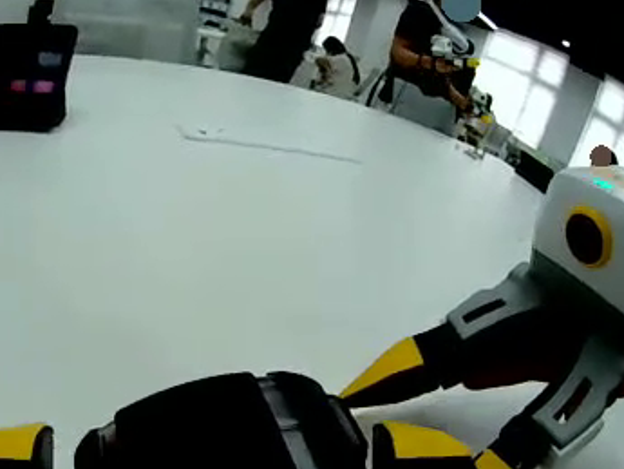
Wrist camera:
- how far away is the surface at <534, 306> from the surface at <302, 109>
(Unit: centimeters)
- 83.1 cm
- Taking 12 cm as the threshold, is the surface at <534, 306> beyond it from the camera?
- Yes
- What's the depth to the surface at <514, 80>? (Unit: centimeters)
- 537.1 cm
- checking depth order, the surface at <520, 214> or the surface at <143, 151> nearer the camera?
- The surface at <143, 151>
- Is the surface at <69, 229> at a shallower depth than the surface at <248, 248>?
- Yes
- How far from the camera would you say the surface at <302, 109> is? (Unit: centimeters)
- 91.3 cm
- What's the spatial distance between the surface at <520, 214> and the surface at <143, 151>? (Unit: centimeters)
- 87.3 cm
